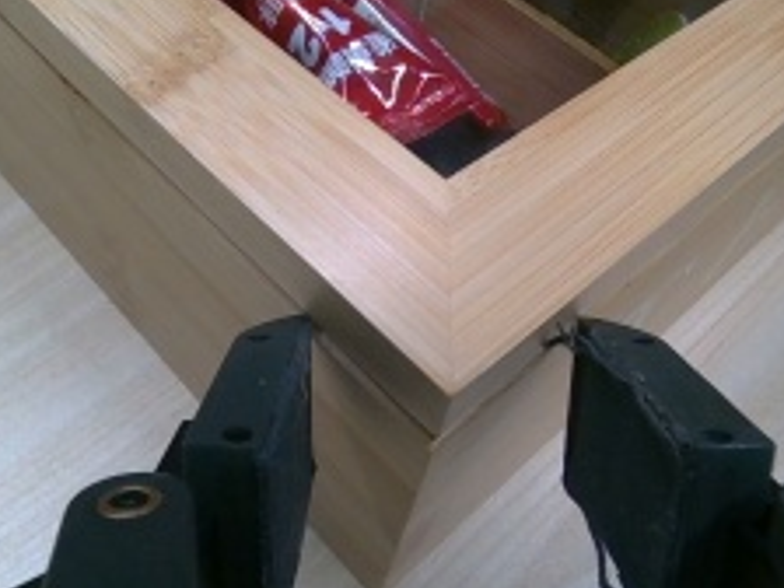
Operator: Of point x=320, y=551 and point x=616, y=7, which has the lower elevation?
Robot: Point x=320, y=551
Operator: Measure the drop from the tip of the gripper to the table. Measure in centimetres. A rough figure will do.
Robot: Around 6 cm
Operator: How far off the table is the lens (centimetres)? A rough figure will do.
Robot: Around 16 cm
